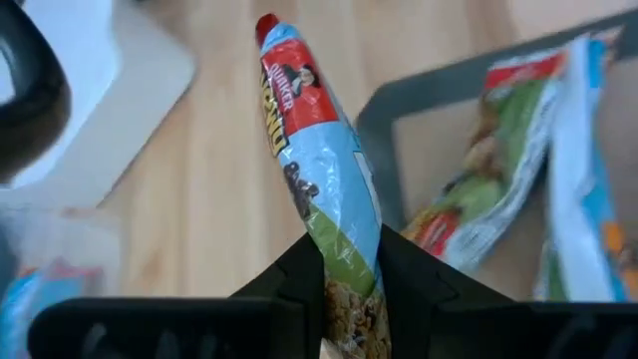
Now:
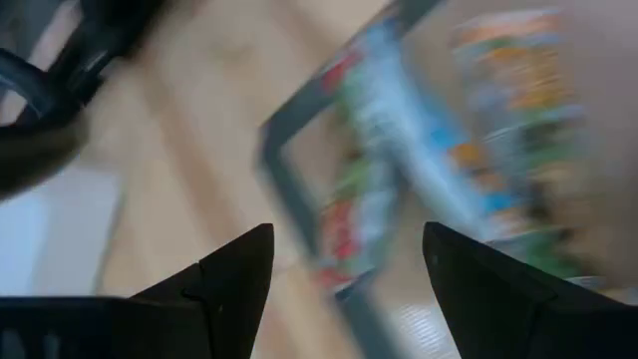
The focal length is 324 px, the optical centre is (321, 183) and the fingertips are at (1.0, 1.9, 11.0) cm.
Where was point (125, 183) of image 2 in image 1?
[203, 62]
